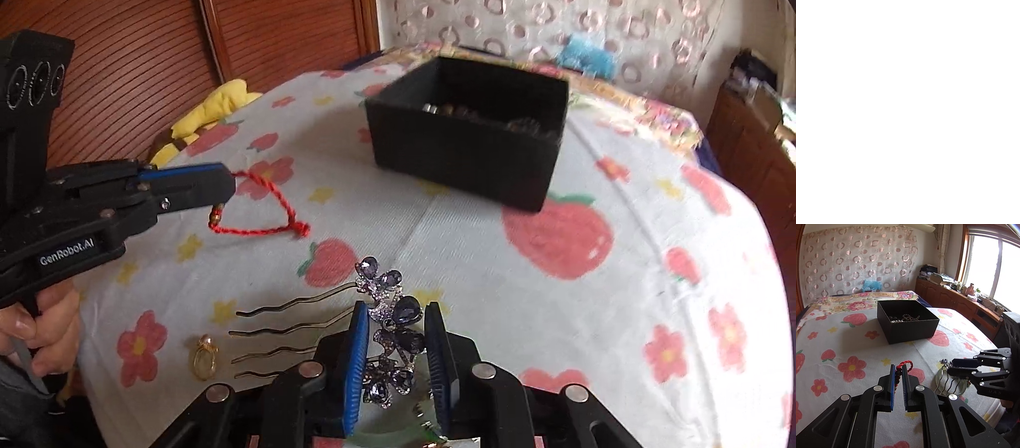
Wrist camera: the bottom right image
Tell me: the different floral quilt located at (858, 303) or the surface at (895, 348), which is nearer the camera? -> surface at (895, 348)
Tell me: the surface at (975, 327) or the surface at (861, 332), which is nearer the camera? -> surface at (861, 332)
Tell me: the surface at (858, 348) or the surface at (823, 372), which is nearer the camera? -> surface at (823, 372)
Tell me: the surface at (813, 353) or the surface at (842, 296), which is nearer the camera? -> surface at (813, 353)
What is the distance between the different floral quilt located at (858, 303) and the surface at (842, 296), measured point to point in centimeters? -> 31.4
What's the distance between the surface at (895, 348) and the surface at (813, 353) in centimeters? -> 19.3
